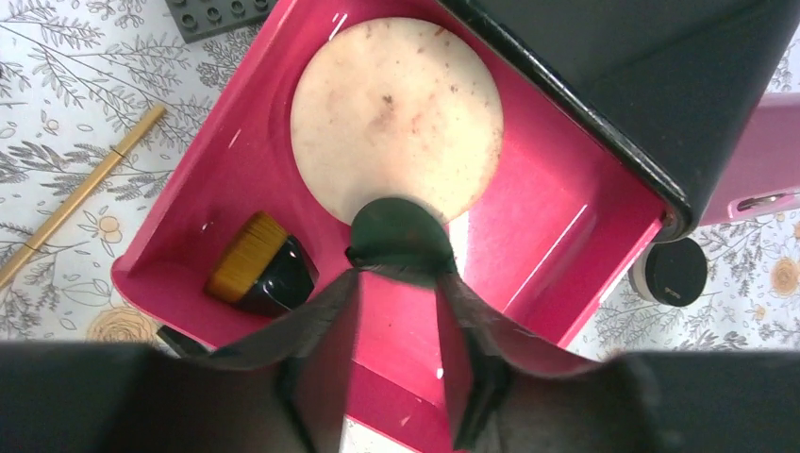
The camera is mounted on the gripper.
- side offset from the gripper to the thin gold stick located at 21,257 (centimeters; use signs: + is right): -22
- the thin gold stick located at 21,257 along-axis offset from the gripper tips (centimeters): 6
